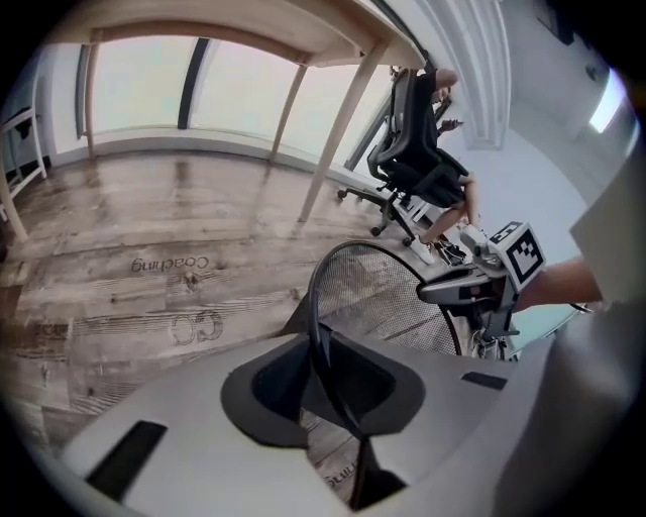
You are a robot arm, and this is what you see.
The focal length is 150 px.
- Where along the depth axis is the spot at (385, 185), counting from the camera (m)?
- Approximately 1.066 m.
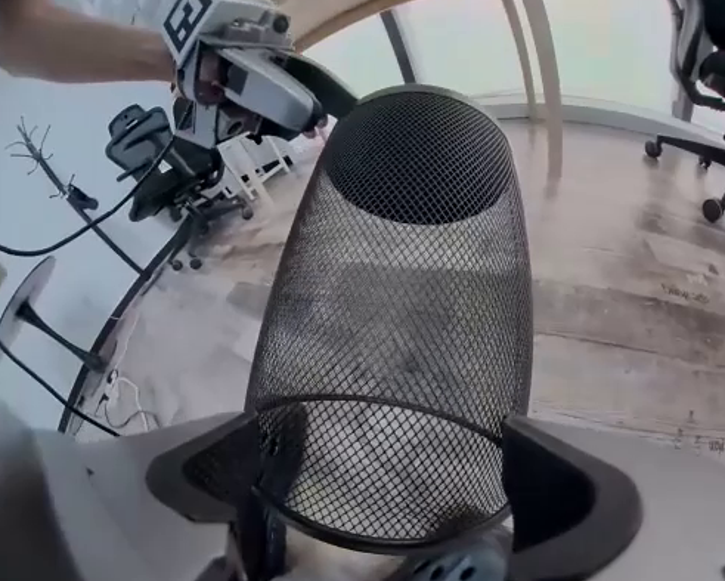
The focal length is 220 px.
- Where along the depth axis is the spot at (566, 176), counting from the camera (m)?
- Approximately 0.453 m.
